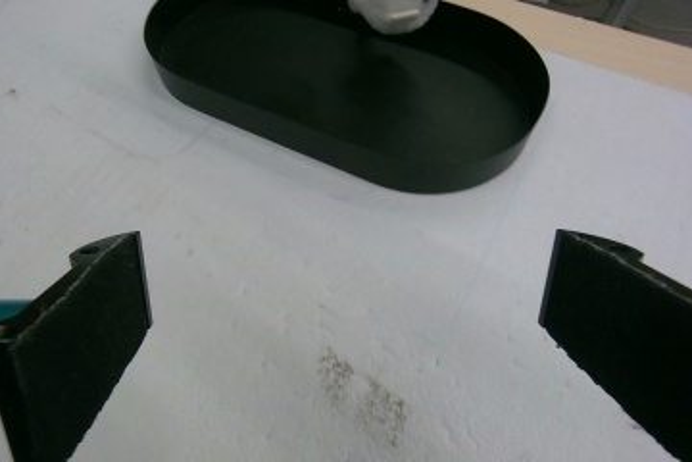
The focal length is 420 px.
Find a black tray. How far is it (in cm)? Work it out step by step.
Location: (412, 108)
Opposite edges: (170, 88), (544, 102)
Size in pixels = sqrt((544 - 170)^2 + (102 - 88)^2) = 374 px
Physical size ≈ 25.6 cm
Depth = focal length * physical size / size in pixels = 420 * 25.6 / 374 = 28.7 cm
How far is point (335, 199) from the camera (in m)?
0.262
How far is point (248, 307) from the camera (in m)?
0.230
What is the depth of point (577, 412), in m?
0.194
